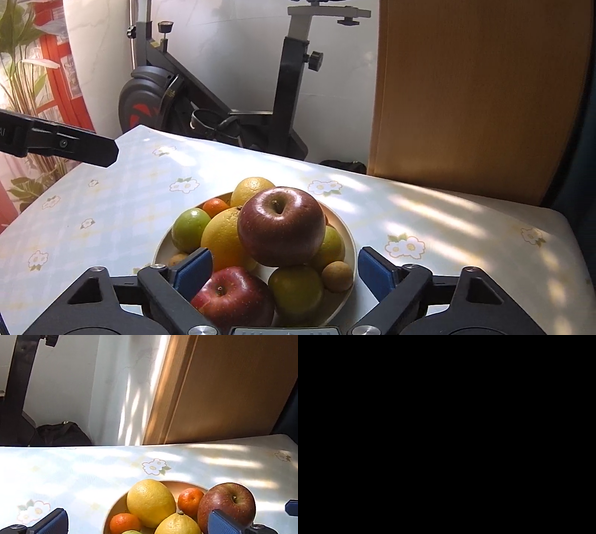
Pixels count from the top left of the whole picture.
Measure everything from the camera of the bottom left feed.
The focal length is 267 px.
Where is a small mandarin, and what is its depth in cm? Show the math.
Pixel: (125, 524)
Endpoints: (109, 527), (139, 519)
Size in pixels = sqrt((139 - 109)^2 + (527 - 519)^2) = 31 px
True size: about 3.6 cm
Depth = focal length * true size / size in pixels = 267 * 3.6 / 31 = 31.0 cm
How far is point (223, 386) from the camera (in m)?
0.471
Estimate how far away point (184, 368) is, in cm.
42.3
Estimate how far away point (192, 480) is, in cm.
42.0
